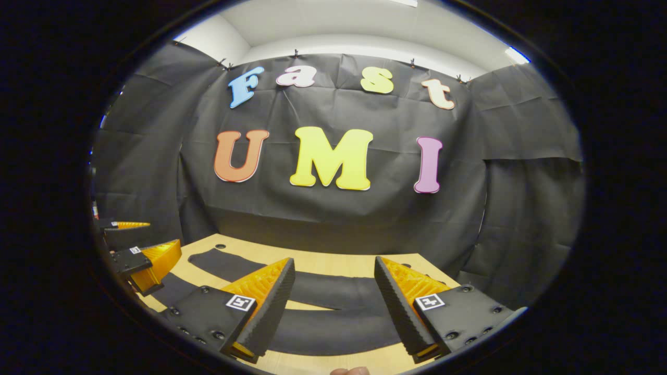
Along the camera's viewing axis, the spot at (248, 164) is 29 inches out.
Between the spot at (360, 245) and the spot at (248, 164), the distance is 28 inches.
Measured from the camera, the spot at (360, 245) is 31 inches away.
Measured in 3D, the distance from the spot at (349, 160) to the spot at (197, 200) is 35 inches.
